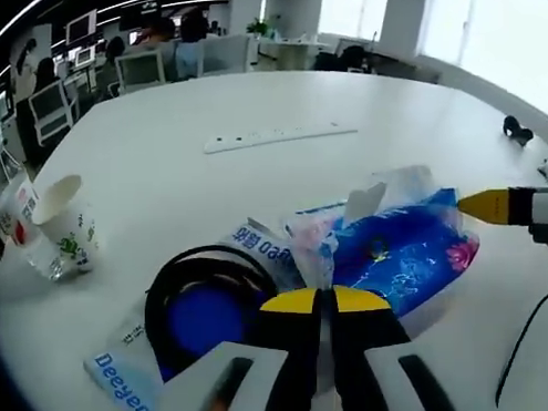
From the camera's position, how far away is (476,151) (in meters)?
0.408

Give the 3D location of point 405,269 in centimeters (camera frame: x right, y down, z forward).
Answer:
(7.8, 4.1, 12.3)

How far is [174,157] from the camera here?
0.350 meters

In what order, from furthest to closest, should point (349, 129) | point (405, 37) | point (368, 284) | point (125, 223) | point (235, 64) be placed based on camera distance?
point (405, 37), point (235, 64), point (349, 129), point (125, 223), point (368, 284)

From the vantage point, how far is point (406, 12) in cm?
174.7

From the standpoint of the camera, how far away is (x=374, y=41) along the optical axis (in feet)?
7.991

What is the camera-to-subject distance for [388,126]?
0.460m

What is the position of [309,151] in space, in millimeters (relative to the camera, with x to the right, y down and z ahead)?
(56, -86, 364)

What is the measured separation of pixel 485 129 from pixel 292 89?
717mm

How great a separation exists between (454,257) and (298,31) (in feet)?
17.855

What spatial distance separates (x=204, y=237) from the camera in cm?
23.6

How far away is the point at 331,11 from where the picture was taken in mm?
2999

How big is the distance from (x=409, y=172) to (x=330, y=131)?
0.299m

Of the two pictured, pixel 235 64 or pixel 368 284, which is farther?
pixel 235 64

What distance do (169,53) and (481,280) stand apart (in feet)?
6.900

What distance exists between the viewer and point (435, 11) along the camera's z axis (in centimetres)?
142.7

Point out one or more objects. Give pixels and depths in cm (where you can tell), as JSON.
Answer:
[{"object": "white power strip", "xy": [278, 137], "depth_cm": 39.5}, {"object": "blue tissue pack", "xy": [405, 254], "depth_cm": 13.0}, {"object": "blue-and-white Deeyeo pack", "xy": [123, 372]}, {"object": "coiled black cable", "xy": [200, 277]}, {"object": "paper cup", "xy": [68, 226]}, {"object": "white table", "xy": [272, 104], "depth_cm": 52.6}]

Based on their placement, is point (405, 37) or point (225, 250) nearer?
point (225, 250)
